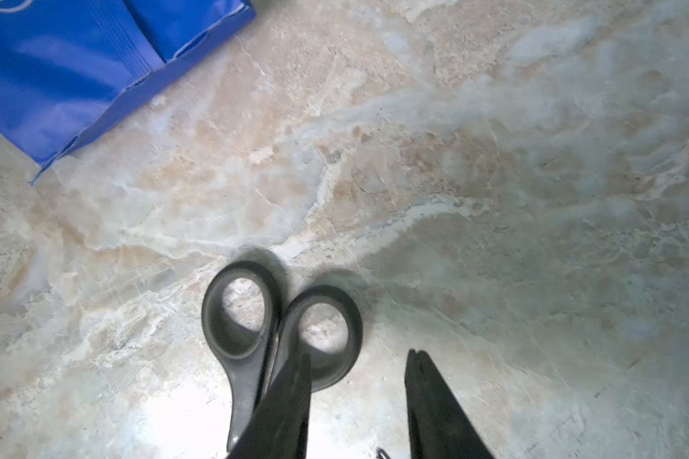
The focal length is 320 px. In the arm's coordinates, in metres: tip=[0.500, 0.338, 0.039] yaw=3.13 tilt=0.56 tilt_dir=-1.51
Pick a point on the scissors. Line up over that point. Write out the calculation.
Scissors: at (242, 354)
Spot straight below the gripper: (356, 334)
Error right in the picture ≈ -0.045 m
Error up in the picture ≈ -0.008 m
Picture right, in the arm's axes = (cos(yaw), sin(yaw)) = (cos(3.13), sin(3.13)) = (-1.000, 0.012)
Picture up, in the arm's axes = (-sin(yaw), cos(yaw)) = (-0.012, -1.000)
Move = error right × picture right + error up × picture up = -0.045 × (-1.000, 0.012) + (-0.008) × (-0.012, -1.000) = (0.045, 0.007) m
Target = tip + move = (0.500, 0.338) + (0.045, 0.007) = (0.545, 0.345) m
Length of the move = √(0.045² + 0.007²) = 0.046 m
Lined up to begin with (within 0.02 m)? 0.046 ≥ 0.02, so no
